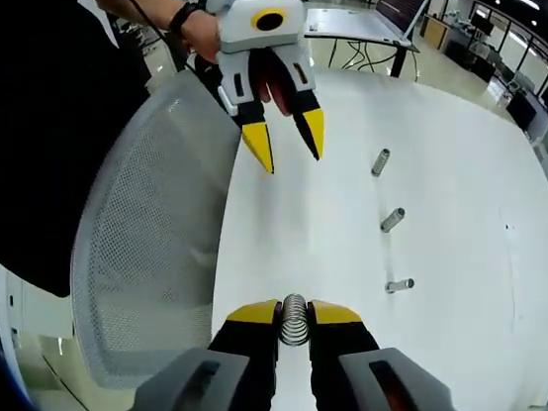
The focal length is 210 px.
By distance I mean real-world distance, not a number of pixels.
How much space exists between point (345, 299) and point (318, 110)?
226 mm

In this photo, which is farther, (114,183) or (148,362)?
(114,183)

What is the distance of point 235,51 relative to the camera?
0.515 ft

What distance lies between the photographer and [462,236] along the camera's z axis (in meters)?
0.251

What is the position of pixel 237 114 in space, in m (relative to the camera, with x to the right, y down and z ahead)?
(-0.033, -0.082, 0.174)

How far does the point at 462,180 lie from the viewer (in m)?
0.299

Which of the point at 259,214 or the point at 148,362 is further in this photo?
the point at 259,214

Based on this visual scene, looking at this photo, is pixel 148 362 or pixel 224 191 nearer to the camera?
pixel 148 362

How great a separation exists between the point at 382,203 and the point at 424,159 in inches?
6.19

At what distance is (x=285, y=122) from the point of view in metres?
0.393

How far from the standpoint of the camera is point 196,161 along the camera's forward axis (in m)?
0.334

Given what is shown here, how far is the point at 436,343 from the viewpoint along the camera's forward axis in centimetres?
18.5

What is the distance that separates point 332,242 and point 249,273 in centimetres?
12.1

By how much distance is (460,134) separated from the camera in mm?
360

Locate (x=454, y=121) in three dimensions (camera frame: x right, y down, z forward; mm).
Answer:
(491, -241, 382)

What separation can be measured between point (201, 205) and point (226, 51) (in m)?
0.249

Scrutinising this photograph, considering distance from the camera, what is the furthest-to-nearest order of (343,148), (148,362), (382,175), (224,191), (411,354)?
(224,191) → (343,148) → (382,175) → (411,354) → (148,362)

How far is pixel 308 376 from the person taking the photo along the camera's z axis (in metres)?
0.198

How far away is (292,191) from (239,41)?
0.225 m

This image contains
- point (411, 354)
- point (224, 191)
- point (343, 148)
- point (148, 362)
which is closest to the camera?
point (148, 362)

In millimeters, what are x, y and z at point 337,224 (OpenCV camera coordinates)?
(91, 27, 289)

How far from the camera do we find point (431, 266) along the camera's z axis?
0.240 m

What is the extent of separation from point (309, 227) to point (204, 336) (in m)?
0.228
